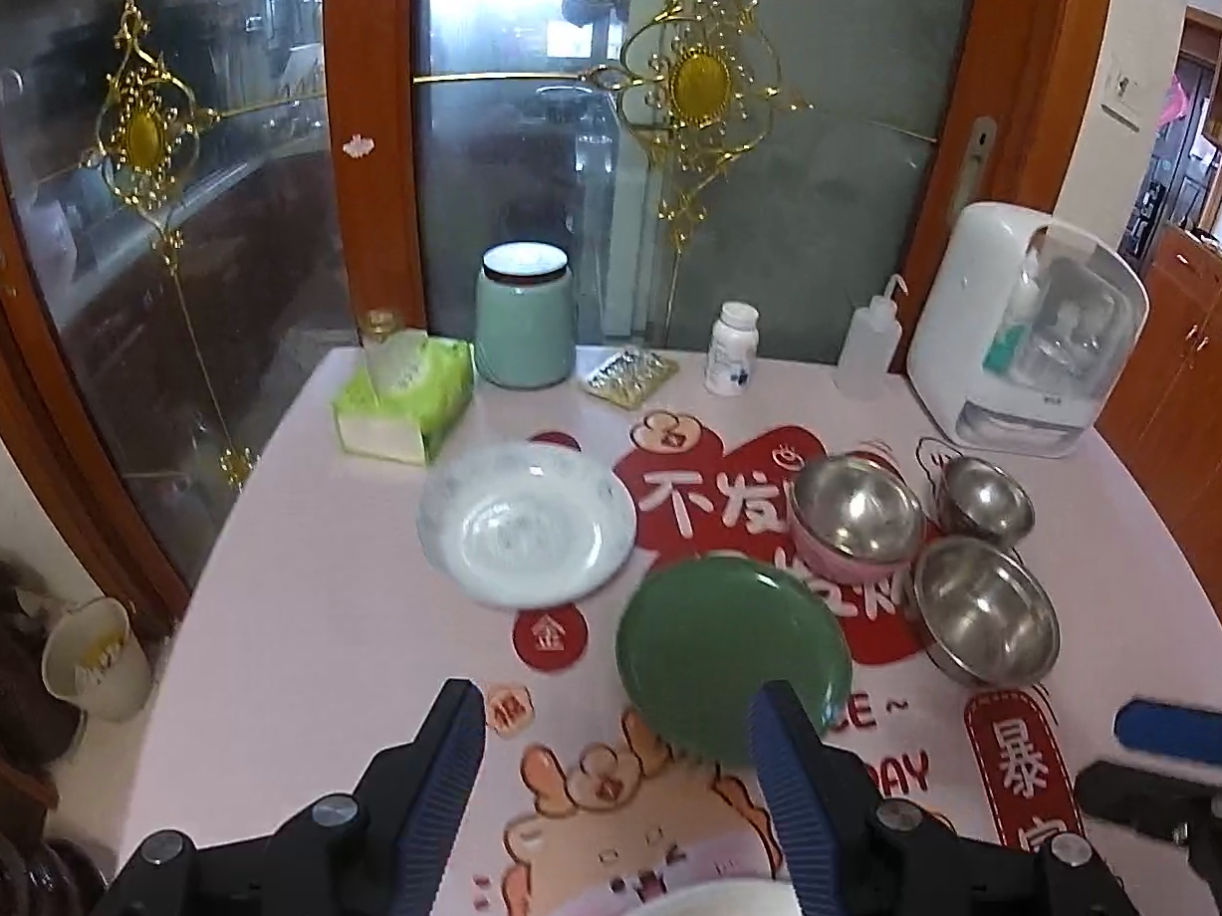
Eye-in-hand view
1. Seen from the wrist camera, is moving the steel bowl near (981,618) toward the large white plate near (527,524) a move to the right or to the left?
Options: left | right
left
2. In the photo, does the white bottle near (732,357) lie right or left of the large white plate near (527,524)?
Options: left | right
right
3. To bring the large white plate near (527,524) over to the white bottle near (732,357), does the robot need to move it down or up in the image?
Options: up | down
up
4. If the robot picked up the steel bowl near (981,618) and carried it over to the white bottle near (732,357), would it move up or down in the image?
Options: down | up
up
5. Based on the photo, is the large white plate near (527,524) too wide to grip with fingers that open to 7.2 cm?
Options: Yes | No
Yes
